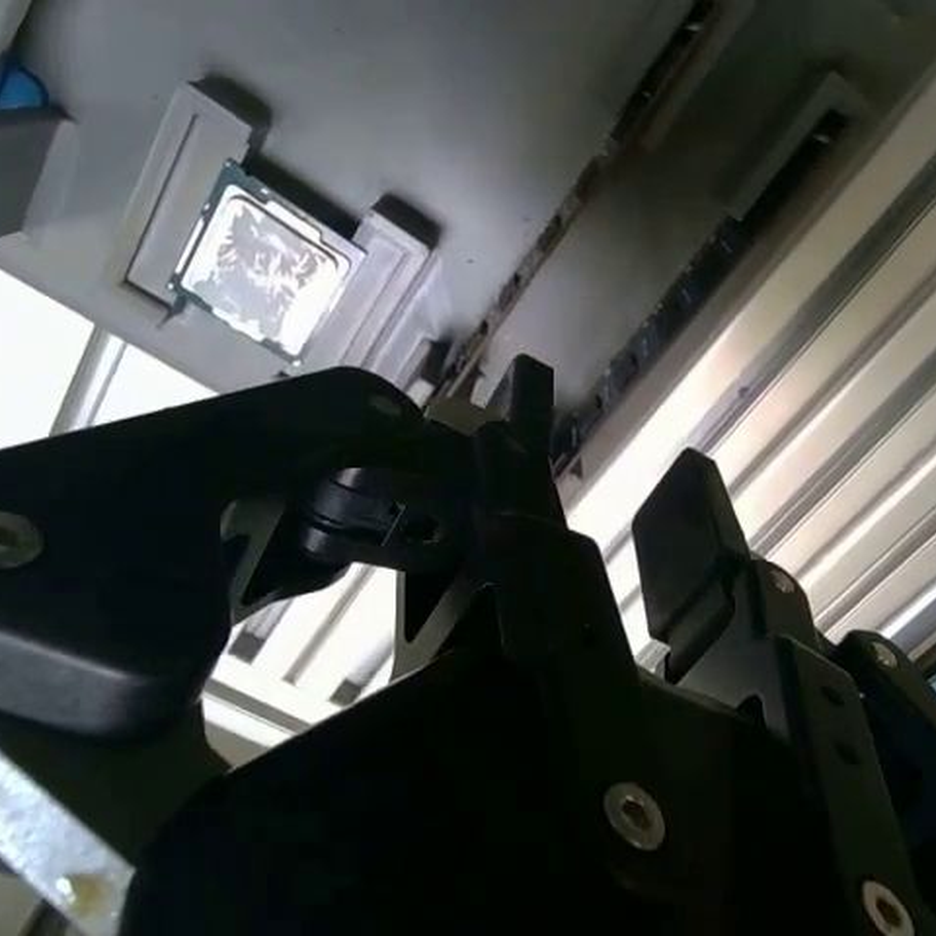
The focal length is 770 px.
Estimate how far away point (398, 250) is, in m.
0.19
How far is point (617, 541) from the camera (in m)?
0.25
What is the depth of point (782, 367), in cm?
22.2
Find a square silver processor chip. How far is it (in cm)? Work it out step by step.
Pixel: (264, 268)
Opposite edges: (196, 226), (331, 307)
Span in the image = √((331 - 196)² + (307 - 226)²) = 157 px
Real span ≈ 3.6 cm
Depth = focal length · real span / span in the image = 770 · 3.6 / 157 = 17.7 cm
